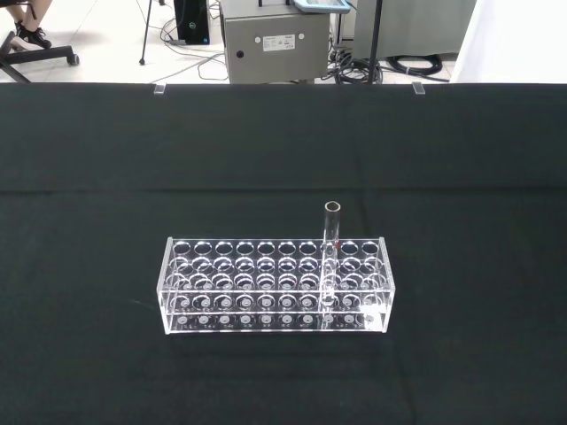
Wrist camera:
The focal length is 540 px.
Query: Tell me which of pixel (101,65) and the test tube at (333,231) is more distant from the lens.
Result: Farther: pixel (101,65)
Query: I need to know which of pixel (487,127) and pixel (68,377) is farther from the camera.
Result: Pixel (487,127) is the farther one.
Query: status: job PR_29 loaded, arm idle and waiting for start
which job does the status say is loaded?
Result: the loaded job is PR_29.
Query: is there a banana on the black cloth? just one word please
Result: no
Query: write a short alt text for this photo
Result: lab glassware set up on a black cloth, with cables and equipment on the floor behind it.
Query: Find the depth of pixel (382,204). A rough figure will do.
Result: It's roughly 78 cm from the lens.
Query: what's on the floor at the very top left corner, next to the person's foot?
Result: part of a wheeled chair base
